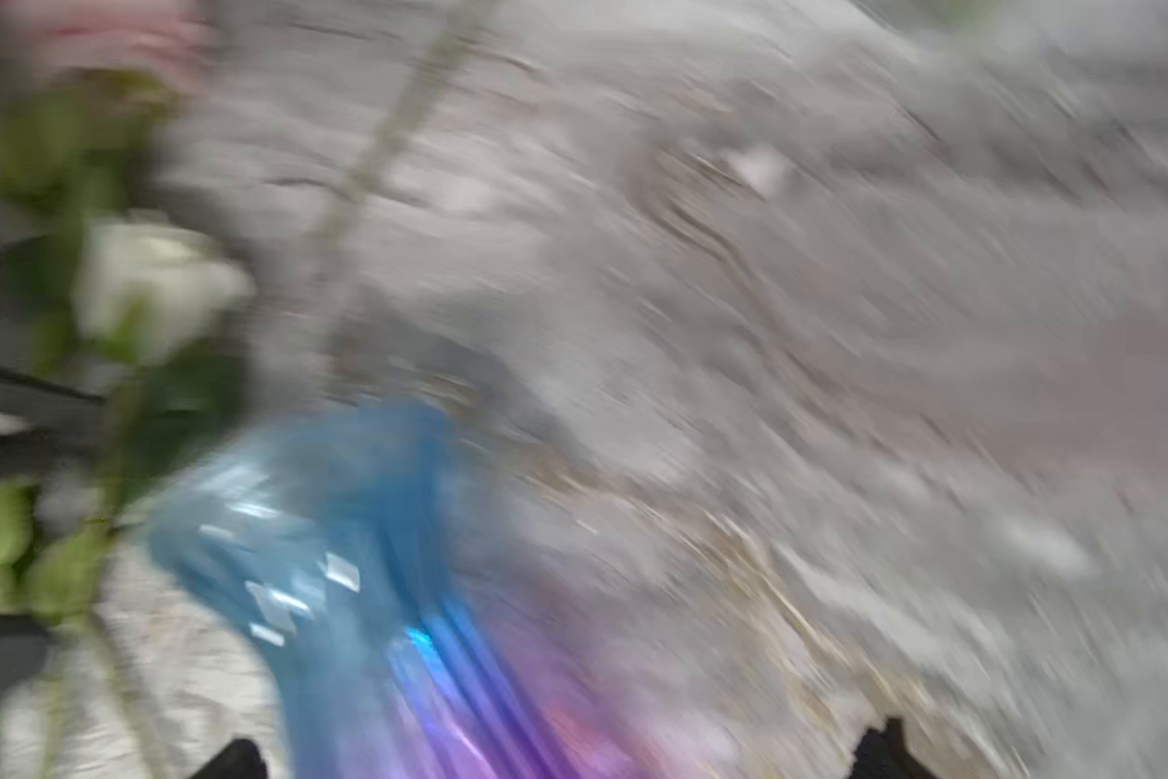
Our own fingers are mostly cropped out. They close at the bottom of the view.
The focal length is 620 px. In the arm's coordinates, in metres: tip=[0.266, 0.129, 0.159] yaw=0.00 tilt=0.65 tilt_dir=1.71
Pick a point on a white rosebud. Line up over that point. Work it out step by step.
White rosebud: at (153, 263)
Spot straight below the gripper: (596, 627)
Gap right in the picture ≈ -0.165 m
Gap up in the picture ≈ 0.129 m
Picture right, in the arm's axes = (cos(yaw), sin(yaw)) = (cos(0.00), sin(0.00)) = (1.000, 0.000)
Picture up, in the arm's axes = (-sin(yaw), cos(yaw)) = (0.000, 1.000)
Move = gap right × picture right + gap up × picture up = -0.165 × (1.000, 0.000) + 0.129 × (0.000, 1.000) = (-0.165, 0.129) m
New position = tip + move = (0.266, 0.129) + (-0.165, 0.129) = (0.101, 0.258) m
Length of the move = √((-0.165)² + 0.129²) = 0.209 m
Lined up before moving (within 0.02 m)? 0.209 ≥ 0.02, so no
